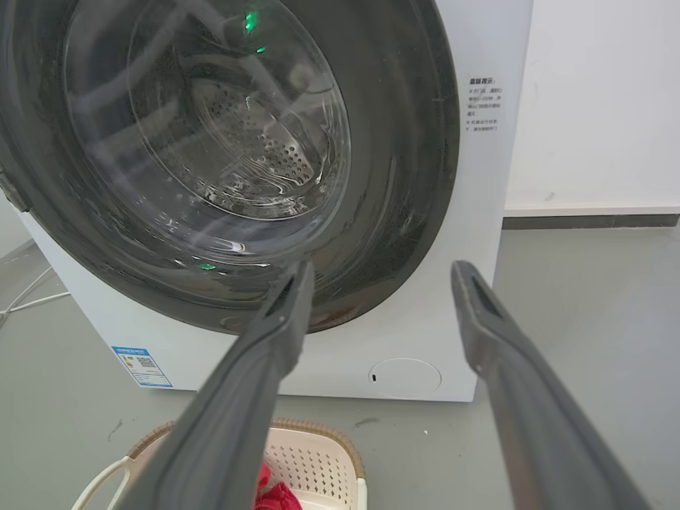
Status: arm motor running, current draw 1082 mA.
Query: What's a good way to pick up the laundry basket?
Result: Grip it by its handle or rim.
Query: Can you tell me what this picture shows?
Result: A gripper's two grey fingers reach toward a white front-loading washing machine, with a basket holding something red on the grey floor in front of it.
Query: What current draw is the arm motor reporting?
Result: 1082 mA
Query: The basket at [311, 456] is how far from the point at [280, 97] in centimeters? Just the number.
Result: 44.3
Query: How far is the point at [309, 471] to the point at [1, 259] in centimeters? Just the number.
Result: 134.7
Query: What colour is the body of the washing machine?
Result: The washing machine's body is white.
